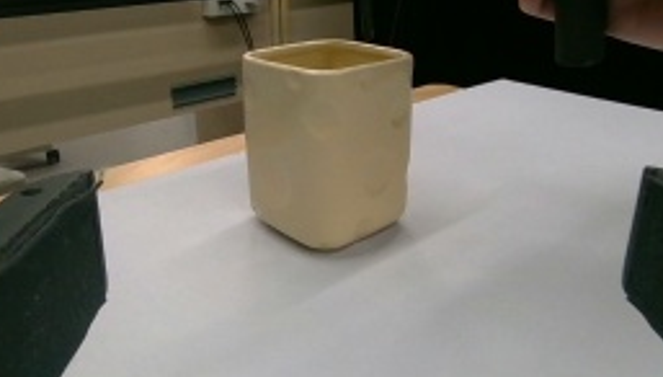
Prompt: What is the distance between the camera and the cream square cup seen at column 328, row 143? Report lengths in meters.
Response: The cream square cup seen at column 328, row 143 sits about 0.297m away.

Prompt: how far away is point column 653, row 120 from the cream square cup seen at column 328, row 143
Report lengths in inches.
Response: Estimated: 16.2in.

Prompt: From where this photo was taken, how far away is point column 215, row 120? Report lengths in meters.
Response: 2.039m, roughly.

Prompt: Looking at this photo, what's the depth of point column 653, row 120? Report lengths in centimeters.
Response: 55.8cm or so.

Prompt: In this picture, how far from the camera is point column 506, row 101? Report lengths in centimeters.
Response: 62.0cm, roughly.

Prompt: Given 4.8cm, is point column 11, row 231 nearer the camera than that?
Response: Nope.

